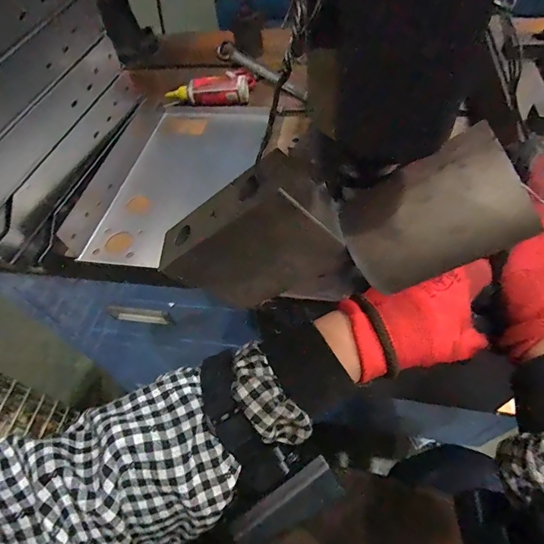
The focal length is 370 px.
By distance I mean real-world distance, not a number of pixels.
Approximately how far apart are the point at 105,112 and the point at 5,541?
47.3 centimetres

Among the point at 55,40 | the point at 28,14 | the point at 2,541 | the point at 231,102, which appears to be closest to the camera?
the point at 2,541

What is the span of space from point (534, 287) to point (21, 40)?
1.591 feet

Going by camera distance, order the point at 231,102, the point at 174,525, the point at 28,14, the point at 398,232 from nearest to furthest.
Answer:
the point at 398,232, the point at 174,525, the point at 28,14, the point at 231,102

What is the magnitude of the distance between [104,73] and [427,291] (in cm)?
48.2

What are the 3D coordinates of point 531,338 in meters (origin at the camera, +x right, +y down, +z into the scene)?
(0.145, 0.037, 0.206)

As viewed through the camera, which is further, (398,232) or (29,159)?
(29,159)

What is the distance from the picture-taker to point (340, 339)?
22.7 cm

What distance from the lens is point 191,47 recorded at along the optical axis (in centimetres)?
80.0

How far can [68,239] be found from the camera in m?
0.43

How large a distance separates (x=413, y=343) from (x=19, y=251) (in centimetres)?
41.0

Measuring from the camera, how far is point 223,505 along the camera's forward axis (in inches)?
8.27

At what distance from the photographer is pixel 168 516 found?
21.3 centimetres

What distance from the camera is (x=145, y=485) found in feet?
0.67

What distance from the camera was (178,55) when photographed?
30.85 inches

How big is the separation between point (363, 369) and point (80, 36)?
0.48m

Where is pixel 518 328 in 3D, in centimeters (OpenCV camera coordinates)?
(14.2, 3.2, 21.1)

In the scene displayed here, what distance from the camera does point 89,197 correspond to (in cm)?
45.8

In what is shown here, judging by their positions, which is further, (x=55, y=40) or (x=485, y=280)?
(x=55, y=40)

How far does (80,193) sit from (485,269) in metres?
0.44

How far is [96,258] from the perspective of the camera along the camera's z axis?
44.6cm

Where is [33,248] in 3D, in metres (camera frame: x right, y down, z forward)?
(-0.271, -0.027, 0.417)

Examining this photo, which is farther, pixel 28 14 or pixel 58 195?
pixel 58 195
